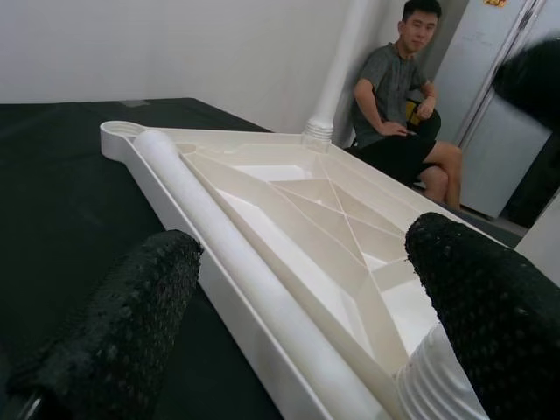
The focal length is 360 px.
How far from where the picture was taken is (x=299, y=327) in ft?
0.744

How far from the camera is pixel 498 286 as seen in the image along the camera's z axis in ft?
0.219

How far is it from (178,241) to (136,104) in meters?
0.692

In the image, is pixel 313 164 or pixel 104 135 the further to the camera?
pixel 313 164

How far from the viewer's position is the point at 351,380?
199 mm

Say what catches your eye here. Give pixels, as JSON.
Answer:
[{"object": "seated person", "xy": [397, 106]}, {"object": "small orange sign", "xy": [495, 3]}]

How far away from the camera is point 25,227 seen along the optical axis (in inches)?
11.44

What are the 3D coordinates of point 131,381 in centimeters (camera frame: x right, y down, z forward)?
(-2.6, 3.0, 6.1)

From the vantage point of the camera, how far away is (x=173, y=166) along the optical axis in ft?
1.253

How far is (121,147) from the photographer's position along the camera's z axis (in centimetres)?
43.7

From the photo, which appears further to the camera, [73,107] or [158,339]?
[73,107]

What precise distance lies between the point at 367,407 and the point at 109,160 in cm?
40.5

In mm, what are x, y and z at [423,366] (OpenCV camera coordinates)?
(64, 73, 163)

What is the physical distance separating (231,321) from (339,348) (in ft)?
0.252

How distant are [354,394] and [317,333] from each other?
45mm

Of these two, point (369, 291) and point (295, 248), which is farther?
point (295, 248)

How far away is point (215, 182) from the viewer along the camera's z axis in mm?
419

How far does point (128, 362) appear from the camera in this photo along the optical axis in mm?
60
